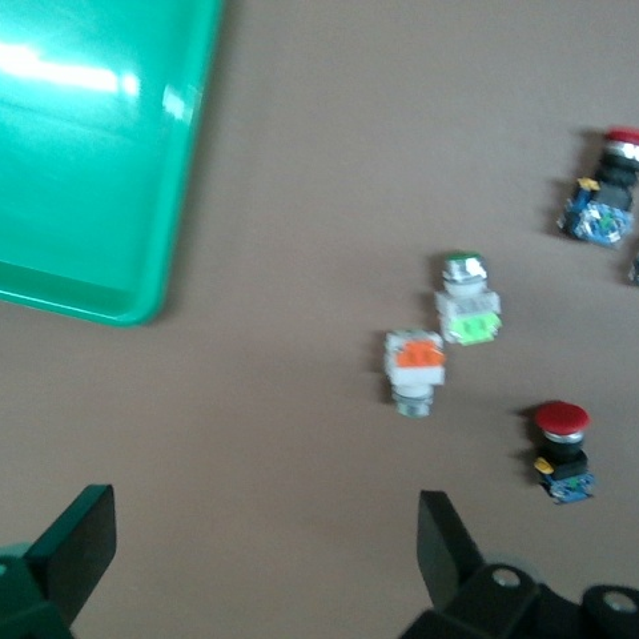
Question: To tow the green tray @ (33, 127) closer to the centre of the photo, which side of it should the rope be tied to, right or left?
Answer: right

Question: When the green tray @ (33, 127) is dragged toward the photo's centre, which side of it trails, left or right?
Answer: left

